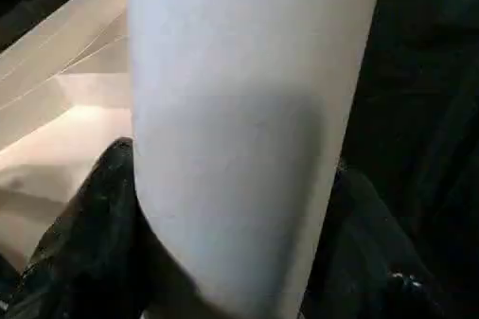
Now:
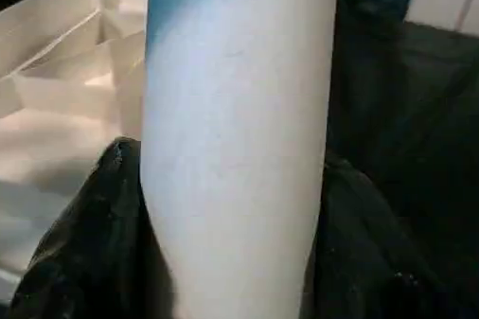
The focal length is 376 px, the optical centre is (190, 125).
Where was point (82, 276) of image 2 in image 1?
on the gripper
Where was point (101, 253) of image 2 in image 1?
on the gripper
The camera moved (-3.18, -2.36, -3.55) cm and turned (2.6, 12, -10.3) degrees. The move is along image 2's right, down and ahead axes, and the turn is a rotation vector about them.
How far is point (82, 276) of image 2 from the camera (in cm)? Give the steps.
Same point in image 1: it moves with the camera, so can't triangulate
Depth ≈ 5.7 cm
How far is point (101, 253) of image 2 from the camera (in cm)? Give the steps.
Same point in image 1: it moves with the camera, so can't triangulate
Depth ≈ 6.1 cm
